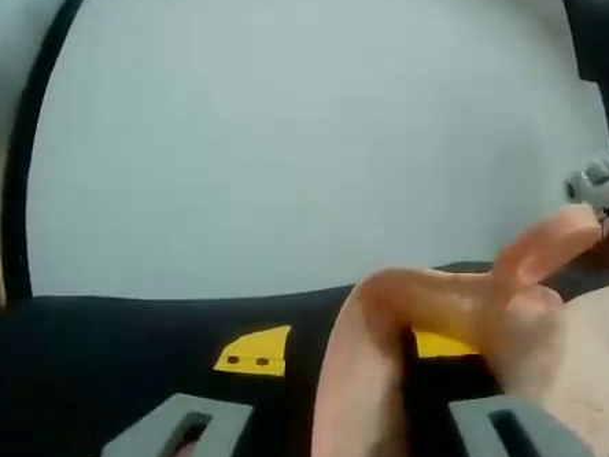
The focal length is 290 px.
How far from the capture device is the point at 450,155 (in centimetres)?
79.3

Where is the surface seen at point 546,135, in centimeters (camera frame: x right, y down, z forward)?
(115.8, -43.2, 98.9)

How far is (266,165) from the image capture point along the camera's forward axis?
0.640 metres

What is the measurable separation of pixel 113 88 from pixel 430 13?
1.085 meters

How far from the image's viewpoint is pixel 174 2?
0.565 metres

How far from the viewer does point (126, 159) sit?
548mm

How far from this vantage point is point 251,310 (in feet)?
1.634

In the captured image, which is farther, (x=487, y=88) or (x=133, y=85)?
(x=487, y=88)

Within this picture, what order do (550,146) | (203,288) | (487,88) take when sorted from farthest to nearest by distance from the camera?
(550,146), (487,88), (203,288)

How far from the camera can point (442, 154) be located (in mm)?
782

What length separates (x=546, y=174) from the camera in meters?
0.973

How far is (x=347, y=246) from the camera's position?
69.2cm

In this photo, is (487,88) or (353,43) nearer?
(353,43)

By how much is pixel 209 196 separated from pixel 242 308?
0.803ft

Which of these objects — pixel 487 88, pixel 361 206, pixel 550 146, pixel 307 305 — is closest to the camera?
pixel 307 305

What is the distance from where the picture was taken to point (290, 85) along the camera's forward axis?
2.154ft

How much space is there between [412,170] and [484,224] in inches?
13.65

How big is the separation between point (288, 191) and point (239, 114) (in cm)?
21.3

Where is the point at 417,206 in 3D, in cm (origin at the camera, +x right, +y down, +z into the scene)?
(30.8, -5.7, 75.1)

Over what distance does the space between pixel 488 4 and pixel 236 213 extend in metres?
1.551

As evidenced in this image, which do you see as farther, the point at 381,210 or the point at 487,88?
the point at 487,88

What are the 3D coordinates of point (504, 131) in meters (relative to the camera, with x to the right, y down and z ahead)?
(0.760, -0.366, 0.879)

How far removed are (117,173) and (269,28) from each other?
530 mm
